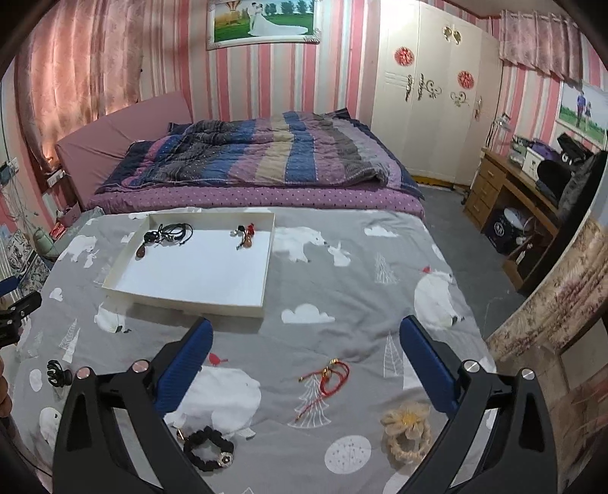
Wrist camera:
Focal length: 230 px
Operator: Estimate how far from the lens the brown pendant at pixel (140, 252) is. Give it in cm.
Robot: roughly 42.2 centimeters
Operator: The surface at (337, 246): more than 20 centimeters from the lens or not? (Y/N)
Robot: Y
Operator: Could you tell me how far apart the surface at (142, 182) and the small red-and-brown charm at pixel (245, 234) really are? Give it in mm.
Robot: roughly 1238 millimeters
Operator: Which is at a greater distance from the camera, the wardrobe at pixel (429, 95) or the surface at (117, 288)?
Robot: the wardrobe at pixel (429, 95)
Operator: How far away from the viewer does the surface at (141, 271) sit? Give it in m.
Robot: roughly 0.395 meters
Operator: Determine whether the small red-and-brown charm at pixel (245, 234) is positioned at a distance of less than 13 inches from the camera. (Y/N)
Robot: N
